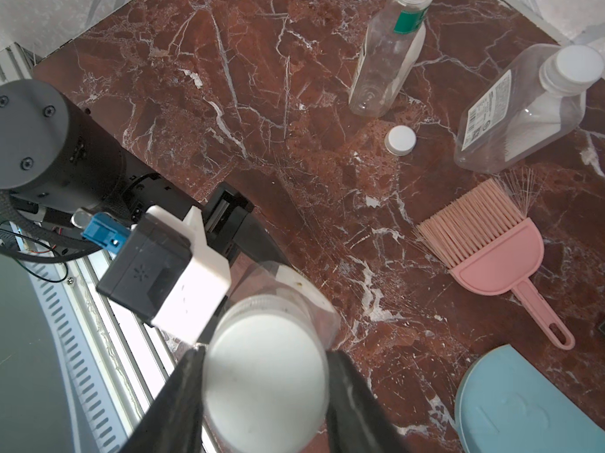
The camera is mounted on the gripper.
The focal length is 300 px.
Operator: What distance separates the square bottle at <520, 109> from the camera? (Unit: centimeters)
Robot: 30.1 cm
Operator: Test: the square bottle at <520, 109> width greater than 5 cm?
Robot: yes
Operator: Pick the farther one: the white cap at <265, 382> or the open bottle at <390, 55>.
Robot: the open bottle
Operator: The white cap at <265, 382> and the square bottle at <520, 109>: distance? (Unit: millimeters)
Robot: 361 mm
